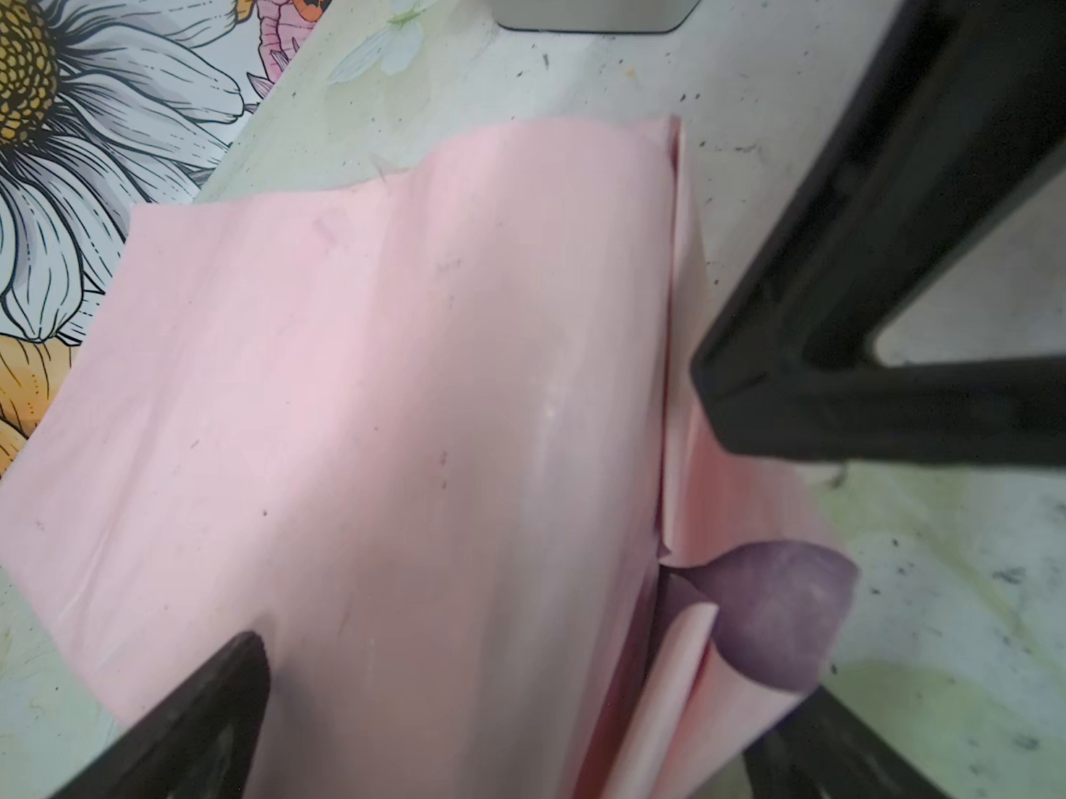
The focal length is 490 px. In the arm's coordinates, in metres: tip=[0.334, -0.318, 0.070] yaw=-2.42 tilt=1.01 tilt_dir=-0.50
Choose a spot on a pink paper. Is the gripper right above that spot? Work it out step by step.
Pink paper: at (357, 441)
Spot straight below the gripper: (591, 657)
Gap right in the picture ≈ -0.029 m
Gap up in the picture ≈ 0.043 m
Picture right, in the arm's axes = (cos(yaw), sin(yaw)) = (cos(-2.42), sin(-2.42)) = (-0.751, -0.661)
Picture up, in the arm's axes = (-sin(yaw), cos(yaw)) = (0.661, -0.751)
Move = gap right · picture right + gap up · picture up = -0.029 · (-0.751, -0.661) + 0.043 · (0.661, -0.751) = (0.050, -0.013) m
New position = tip + move = (0.334, -0.318) + (0.050, -0.013) = (0.384, -0.331) m
Distance to move = √(0.050² + (-0.013)²) = 0.052 m
Lined up (within 0.02 m)? 0.052 ≥ 0.02, so no
